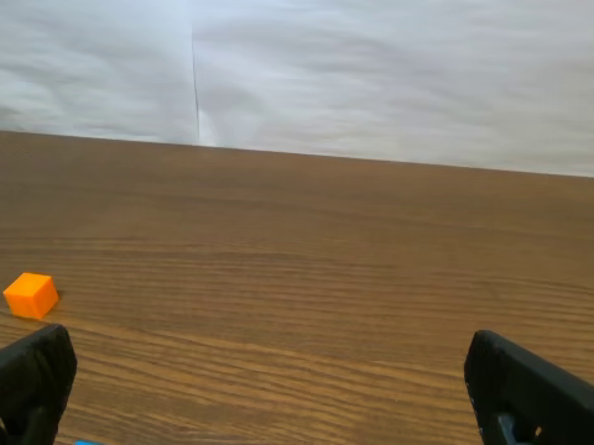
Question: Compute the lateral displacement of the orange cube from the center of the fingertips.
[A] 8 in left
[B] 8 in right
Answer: A

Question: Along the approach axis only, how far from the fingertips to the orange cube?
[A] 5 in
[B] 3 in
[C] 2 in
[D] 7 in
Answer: D

